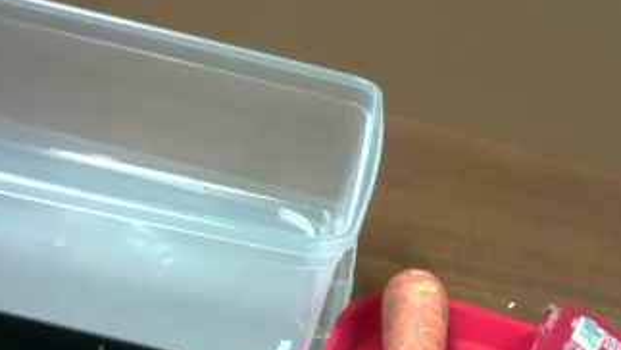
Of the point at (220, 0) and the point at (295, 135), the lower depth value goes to the point at (295, 135).
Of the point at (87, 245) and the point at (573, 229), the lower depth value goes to the point at (87, 245).
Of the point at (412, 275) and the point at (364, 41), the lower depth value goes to the point at (412, 275).
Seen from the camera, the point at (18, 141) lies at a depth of 454 millimetres.
